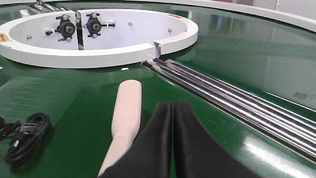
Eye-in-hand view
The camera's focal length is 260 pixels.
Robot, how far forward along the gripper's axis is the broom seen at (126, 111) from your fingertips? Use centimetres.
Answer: The gripper's remaining advance to be level with the broom seen at (126, 111) is 20.6 cm.
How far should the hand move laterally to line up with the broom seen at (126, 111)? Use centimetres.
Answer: The off-center distance of the broom seen at (126, 111) from the gripper centerline is 5.8 cm left.
